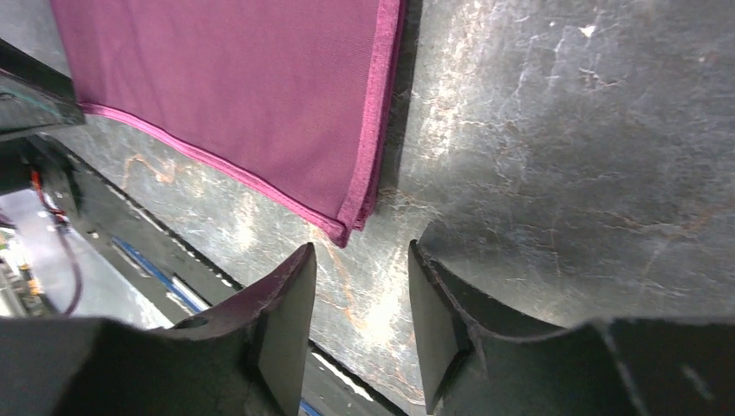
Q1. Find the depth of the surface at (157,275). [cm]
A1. 33.6 centimetres.

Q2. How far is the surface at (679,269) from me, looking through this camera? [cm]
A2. 10.4 centimetres.

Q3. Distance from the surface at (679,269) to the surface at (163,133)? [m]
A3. 0.248 metres.

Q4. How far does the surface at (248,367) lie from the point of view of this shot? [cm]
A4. 6.1 centimetres.

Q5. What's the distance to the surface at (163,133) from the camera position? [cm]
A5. 22.3 centimetres.

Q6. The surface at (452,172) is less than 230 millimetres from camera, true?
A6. Yes.

